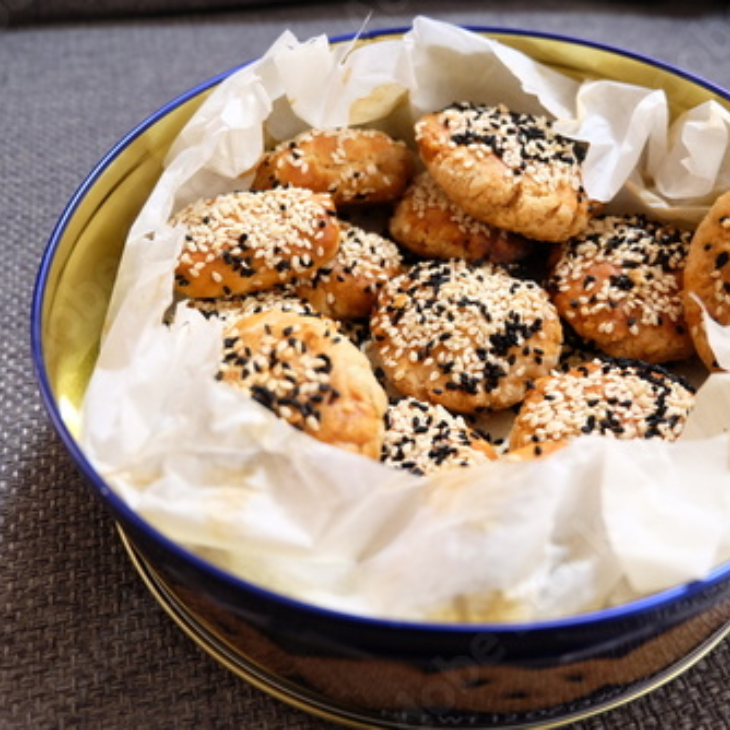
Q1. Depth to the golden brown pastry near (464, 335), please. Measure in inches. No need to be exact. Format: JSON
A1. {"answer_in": 16}

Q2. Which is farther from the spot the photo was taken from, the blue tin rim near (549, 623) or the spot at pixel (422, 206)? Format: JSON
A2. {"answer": "spot at pixel (422, 206)"}

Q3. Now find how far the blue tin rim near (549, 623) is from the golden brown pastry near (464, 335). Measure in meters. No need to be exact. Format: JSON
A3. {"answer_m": 0.12}

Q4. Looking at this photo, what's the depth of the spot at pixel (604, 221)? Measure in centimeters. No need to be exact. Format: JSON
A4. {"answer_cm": 45}

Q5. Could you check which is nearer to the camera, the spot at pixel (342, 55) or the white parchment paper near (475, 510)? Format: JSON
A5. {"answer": "white parchment paper near (475, 510)"}

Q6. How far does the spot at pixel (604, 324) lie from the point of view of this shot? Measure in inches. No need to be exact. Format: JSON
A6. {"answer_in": 17}

